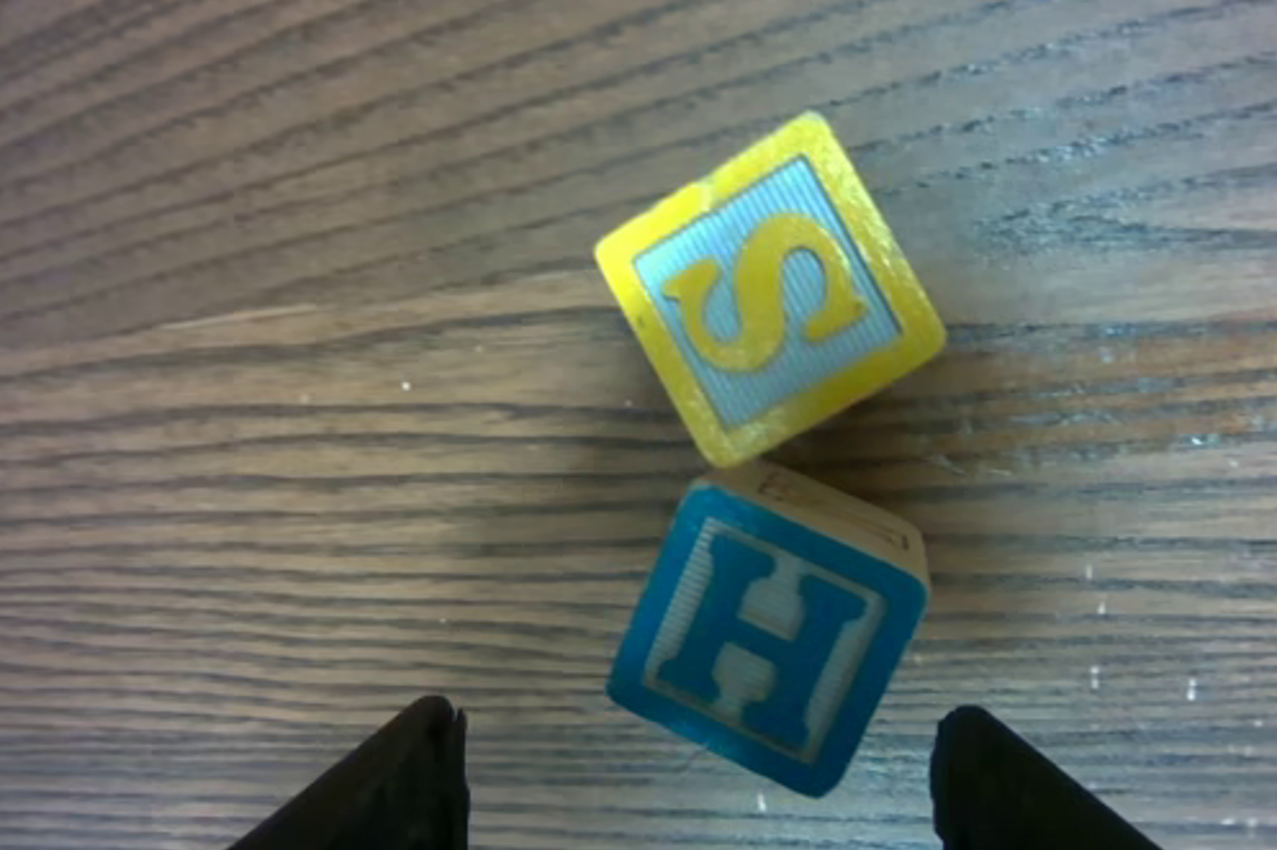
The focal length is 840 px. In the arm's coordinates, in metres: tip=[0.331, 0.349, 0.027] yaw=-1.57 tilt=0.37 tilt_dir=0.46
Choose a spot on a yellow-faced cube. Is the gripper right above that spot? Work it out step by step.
Yellow-faced cube: at (769, 294)
Spot straight below the gripper: (724, 728)
Gap right in the image ≈ 0.005 m
Gap up in the image ≈ 0.051 m
Image right, in the arm's axes = (cos(yaw), sin(yaw)) = (cos(-1.57), sin(-1.57)) = (0.001, -1.000)
Image up, in the arm's axes = (-sin(yaw), cos(yaw)) = (1.000, 0.001)
Move = gap right × image right + gap up × image up = 0.005 × (0.001, -1.000) + 0.051 × (1.000, 0.001) = (0.051, -0.005) m
Goal = tip + move = (0.331, 0.349) + (0.051, -0.005) = (0.382, 0.344) m
Length of the move = √(0.051² + (-0.005)²) = 0.051 m
Lined up (within 0.02 m)? 0.051 ≥ 0.02, so no
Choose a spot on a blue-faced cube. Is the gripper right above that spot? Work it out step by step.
Blue-faced cube: at (782, 607)
Spot straight below the gripper: (724, 728)
Gap right in the image ≈ 0.007 m
Gap up in the image ≈ 0.015 m
Image right, in the arm's axes = (cos(yaw), sin(yaw)) = (cos(-1.57), sin(-1.57)) = (0.001, -1.000)
Image up, in the arm's axes = (-sin(yaw), cos(yaw)) = (1.000, 0.001)
Move = gap right × image right + gap up × image up = 0.007 × (0.001, -1.000) + 0.015 × (1.000, 0.001) = (0.015, -0.007) m
Goal = tip + move = (0.331, 0.349) + (0.015, -0.007) = (0.346, 0.342) m
Length of the move = √(0.015² + (-0.007)²) = 0.017 m
Lined up (within 0.02 m)? 0.017 < 0.02, so yes
